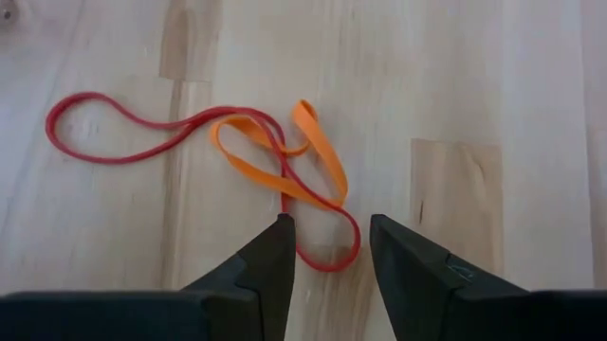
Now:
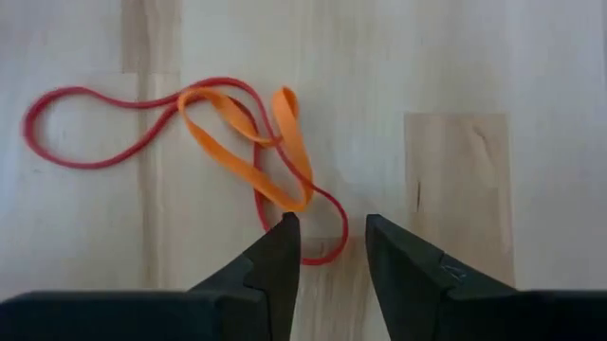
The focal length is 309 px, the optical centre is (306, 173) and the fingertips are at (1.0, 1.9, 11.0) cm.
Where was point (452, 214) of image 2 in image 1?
[451, 232]
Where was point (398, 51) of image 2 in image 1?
[409, 82]
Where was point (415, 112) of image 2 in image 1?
[421, 138]
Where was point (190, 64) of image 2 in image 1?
[223, 77]
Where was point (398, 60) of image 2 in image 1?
[408, 90]
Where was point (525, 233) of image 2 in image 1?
[515, 256]
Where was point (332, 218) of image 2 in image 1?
[343, 230]
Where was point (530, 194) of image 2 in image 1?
[520, 221]
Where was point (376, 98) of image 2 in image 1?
[387, 123]
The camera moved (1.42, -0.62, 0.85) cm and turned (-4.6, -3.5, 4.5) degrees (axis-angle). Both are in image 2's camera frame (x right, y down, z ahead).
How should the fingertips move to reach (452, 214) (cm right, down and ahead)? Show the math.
In image 1: (451, 232)
Lens distortion: small
Without the rotation = (451, 232) rotated by (4.6, 3.5, -4.5) degrees = (476, 196)
Parallax in x = 476 - 452 = 24 px
Pixels from centre = 476 - 306 = 170 px
Depth = (focal length × move right - pixels from centre × move ahead) / parallax = (309 × 1.42 - 170 × 0.85) / 24 = (438.78 - 144.5) / 24 = 294.28 / 24 = 12.3 cm
Right of the camera = (x - centre x) × depth / focal length = (452 - 306) × 12.3 / 309 = 5.8 cm
Down from the camera = (y - centre y) × depth / focal length = (214 - 173) × 12.3 / 309 = 1.6 cm
Offset = (right, down, depth) - fingertips = (5.8, 1.6, 12.3) - (1.0, 1.9, 11.0) = (4.8, -0.3, 1.3) cm
If I closed now, would that point be between the fingertips? maybe
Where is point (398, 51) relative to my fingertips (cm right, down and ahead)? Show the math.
In image 1: (409, 82)
Lens distortion: small
Without the rotation = (409, 82) rotated by (4.6, 3.5, -4.5) degrees = (425, 43)
Parallax in x = 425 - 398 = 27 px
Pixels from centre = 425 - 306 = 119 px
Depth = (focal length × move right - pixels from centre × move ahead) / parallax = (309 × 1.42 - 119 × 0.85) / 27 = (438.78 - 101.15) / 27 = 337.63 / 27 = 12.5 cm
Right of the camera = (x - centre x) × depth / focal length = (398 - 306) × 12.5 / 309 = 3.7 cm
Down from the camera = (y - centre y) × depth / focal length = (51 - 173) × 12.5 / 309 = -4.9 cm
Offset = (right, down, depth) - fingertips = (3.7, -4.9, 12.5) - (1.0, 1.9, 11.0) = (2.7, -6.8, 1.5) cm
If I closed now, would that point be between the fingertips? no
